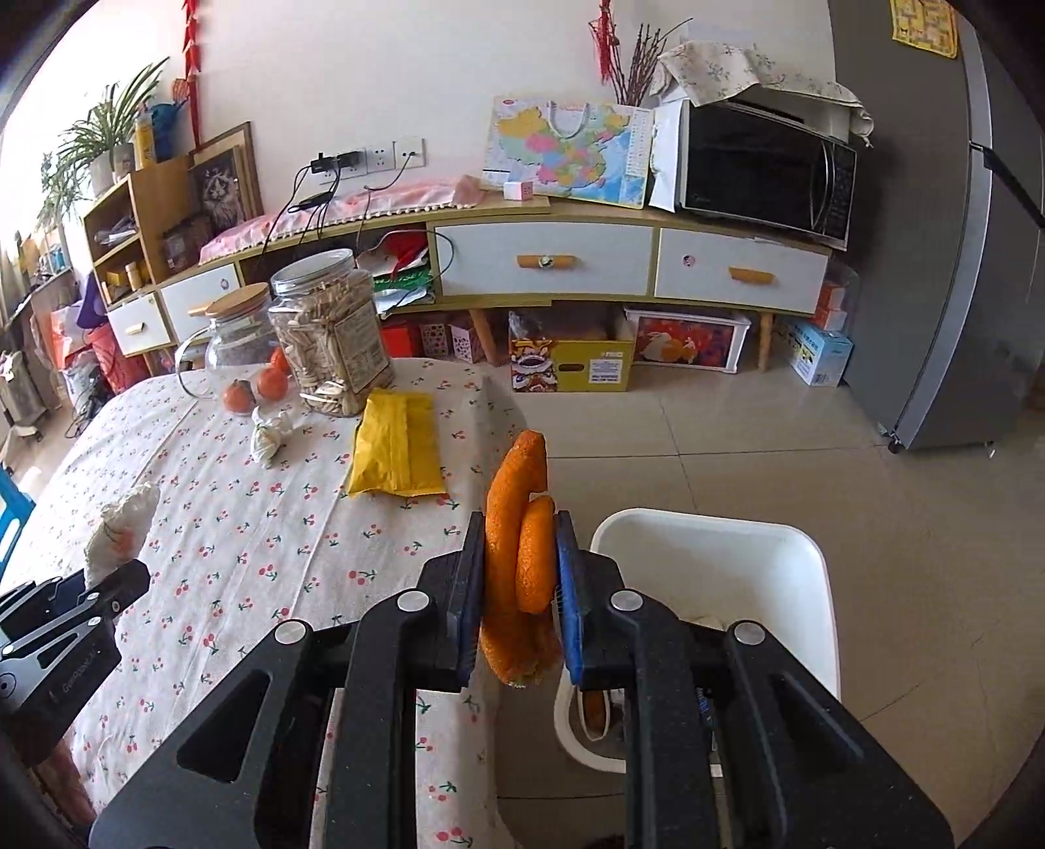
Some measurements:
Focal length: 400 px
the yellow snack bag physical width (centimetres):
7.2
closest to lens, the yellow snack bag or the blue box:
yellow snack bag
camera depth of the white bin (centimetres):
35.1
